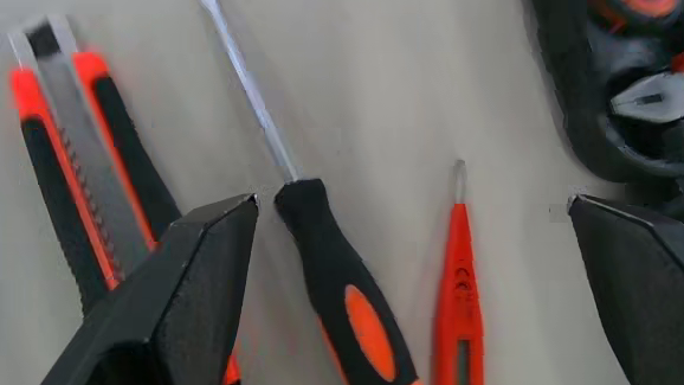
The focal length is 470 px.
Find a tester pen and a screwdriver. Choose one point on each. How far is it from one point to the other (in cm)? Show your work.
Tester pen: pixel (456, 316), depth ~ 17.5 cm
Screwdriver: pixel (314, 233), depth ~ 16.6 cm
Gap across the image ~ 6.1 cm
Depth gap = 17.5 - 16.6 = 0.9 cm
Straight-line distance = sqrt(gap across the image**2 + depth gap**2) = sqrt(6.1**2 + 0.9**2) = 6.2 cm
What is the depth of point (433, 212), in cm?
19.3
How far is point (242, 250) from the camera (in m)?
0.094
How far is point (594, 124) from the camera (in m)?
0.198
